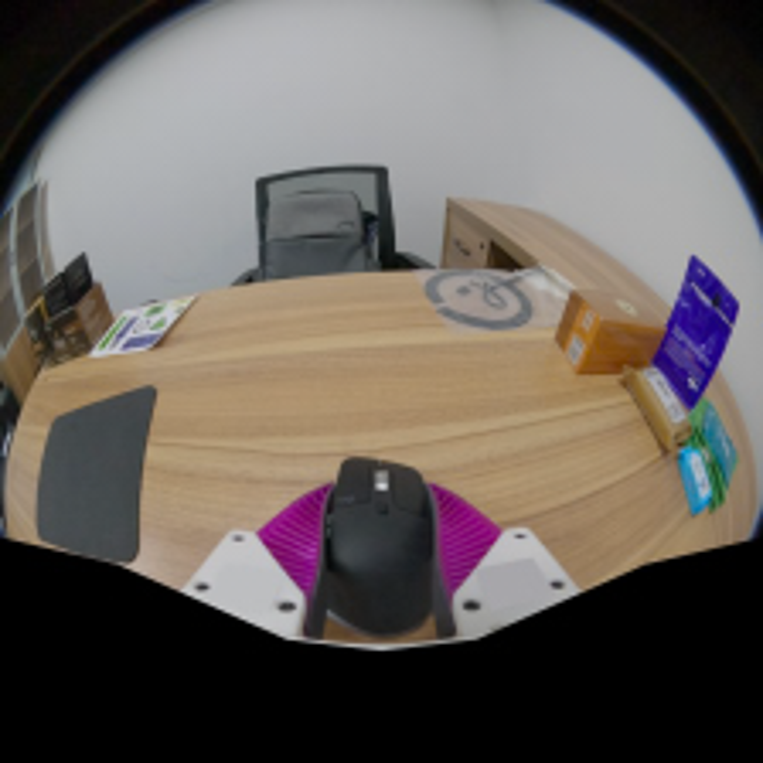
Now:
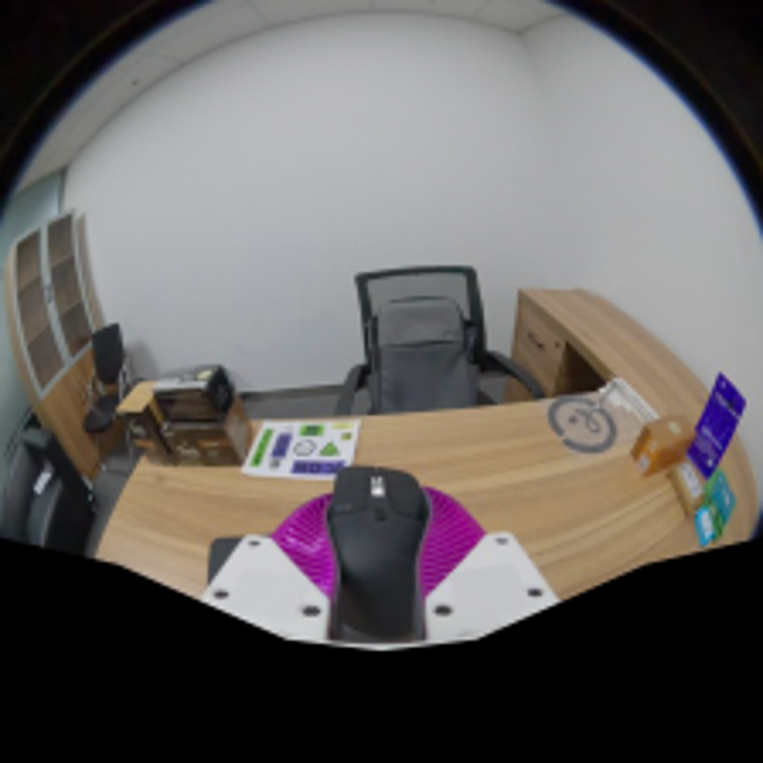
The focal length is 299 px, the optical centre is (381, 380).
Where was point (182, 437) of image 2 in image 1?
[55, 329]
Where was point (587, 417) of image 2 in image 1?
[486, 290]
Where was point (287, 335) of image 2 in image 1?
[211, 259]
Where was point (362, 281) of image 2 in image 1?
[262, 184]
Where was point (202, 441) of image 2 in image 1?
[65, 328]
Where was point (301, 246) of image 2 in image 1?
[226, 169]
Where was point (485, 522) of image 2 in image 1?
[275, 393]
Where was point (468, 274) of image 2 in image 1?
[378, 172]
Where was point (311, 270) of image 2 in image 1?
[235, 191]
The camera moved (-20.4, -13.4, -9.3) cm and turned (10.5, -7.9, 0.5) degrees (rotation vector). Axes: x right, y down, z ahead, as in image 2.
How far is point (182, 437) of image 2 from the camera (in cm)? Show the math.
Match in image 1: (55, 329)
Lens distortion: too large to triangulate
Estimated depth ≈ 42.8 cm
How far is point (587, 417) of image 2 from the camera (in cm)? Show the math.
Match in image 1: (486, 290)
Lens distortion: too large to triangulate
Estimated depth ≈ 49.5 cm
